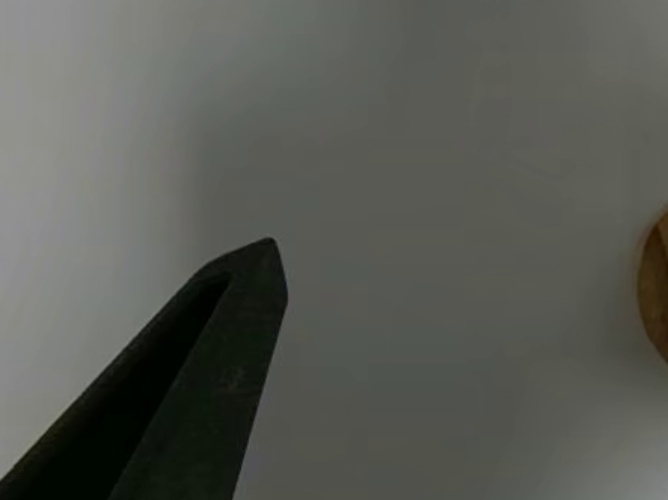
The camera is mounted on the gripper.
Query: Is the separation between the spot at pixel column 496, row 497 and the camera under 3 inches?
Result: no
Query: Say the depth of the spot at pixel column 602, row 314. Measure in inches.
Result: Depth: 6.6 inches.
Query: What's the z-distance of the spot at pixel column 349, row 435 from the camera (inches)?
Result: That's 7.0 inches.
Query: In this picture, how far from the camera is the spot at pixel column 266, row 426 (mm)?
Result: 182 millimetres.
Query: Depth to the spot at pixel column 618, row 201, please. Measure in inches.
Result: Somewhere near 6.6 inches.
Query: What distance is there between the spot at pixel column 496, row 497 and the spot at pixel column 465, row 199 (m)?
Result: 0.054 metres or so.
